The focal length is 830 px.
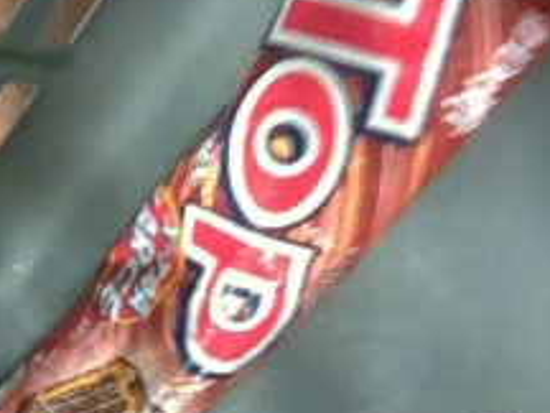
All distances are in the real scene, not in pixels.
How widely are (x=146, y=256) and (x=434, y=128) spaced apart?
0.067m

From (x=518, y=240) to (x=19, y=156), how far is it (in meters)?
0.110

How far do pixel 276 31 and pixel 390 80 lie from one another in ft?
0.080

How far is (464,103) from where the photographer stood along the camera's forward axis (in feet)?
0.511

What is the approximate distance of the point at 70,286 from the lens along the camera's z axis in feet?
0.647

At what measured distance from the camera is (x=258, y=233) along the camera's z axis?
0.163 m

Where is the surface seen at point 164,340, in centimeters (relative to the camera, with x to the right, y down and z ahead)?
(-2.3, 2.8, 17.3)

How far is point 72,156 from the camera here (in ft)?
0.620

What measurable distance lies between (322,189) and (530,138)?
44 mm

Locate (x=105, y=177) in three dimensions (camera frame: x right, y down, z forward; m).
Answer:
(-0.040, -0.007, 0.191)

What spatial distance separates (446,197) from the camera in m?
0.175

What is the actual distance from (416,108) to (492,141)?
2.3cm

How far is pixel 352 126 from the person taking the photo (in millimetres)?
157

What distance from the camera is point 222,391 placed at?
17.6 cm

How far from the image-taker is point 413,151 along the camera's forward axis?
158mm

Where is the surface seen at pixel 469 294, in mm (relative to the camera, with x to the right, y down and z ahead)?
(40, 18, 178)

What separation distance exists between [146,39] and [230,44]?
0.061 ft

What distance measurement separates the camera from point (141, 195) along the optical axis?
18.9 cm

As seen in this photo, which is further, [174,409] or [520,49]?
[174,409]
